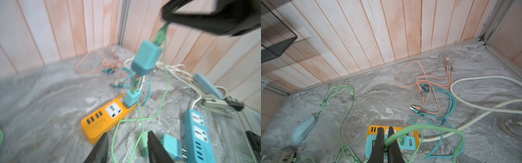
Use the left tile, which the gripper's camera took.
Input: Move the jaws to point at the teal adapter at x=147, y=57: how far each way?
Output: 2.9cm right, then 5.7cm up
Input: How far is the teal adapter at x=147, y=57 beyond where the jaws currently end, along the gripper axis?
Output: 7.9cm
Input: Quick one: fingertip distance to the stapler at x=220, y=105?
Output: 42.9cm
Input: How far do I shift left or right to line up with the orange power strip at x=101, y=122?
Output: 6.0cm left
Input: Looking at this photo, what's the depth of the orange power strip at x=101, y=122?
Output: 20.7cm
